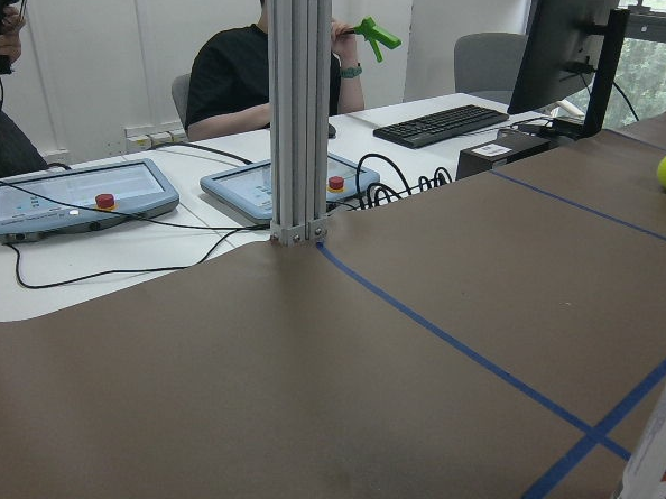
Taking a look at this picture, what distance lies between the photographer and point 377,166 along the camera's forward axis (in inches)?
45.78

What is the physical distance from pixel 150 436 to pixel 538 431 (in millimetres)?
293

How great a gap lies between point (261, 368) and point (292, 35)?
32.6 centimetres

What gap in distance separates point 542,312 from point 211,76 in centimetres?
112.7

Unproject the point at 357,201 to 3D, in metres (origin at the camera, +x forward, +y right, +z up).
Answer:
(0.965, 0.045, 0.090)

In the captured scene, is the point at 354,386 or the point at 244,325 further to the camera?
the point at 244,325

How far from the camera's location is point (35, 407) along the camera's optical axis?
0.40 meters

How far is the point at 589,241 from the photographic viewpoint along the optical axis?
0.67 m

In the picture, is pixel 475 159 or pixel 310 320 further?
pixel 475 159

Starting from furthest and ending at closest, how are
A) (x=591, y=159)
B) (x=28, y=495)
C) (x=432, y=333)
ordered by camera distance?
(x=591, y=159)
(x=432, y=333)
(x=28, y=495)

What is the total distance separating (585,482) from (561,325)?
185 millimetres

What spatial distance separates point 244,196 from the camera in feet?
3.06

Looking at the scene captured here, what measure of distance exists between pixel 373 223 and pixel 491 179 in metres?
0.27

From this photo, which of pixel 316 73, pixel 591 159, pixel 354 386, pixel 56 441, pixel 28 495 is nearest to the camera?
pixel 28 495

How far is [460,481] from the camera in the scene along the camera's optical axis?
360mm

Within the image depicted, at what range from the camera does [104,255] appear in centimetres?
79.4

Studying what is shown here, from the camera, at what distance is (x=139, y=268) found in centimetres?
76.4

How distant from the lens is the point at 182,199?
96.9 cm

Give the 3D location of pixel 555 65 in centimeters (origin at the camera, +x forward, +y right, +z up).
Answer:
(112.8, 48.4, 40.0)

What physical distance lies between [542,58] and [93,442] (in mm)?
1058

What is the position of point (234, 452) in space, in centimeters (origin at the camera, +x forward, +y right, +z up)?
(37.5, -7.1, -14.6)

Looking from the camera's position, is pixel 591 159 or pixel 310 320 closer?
pixel 310 320

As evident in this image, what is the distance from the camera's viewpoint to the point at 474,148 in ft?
3.59
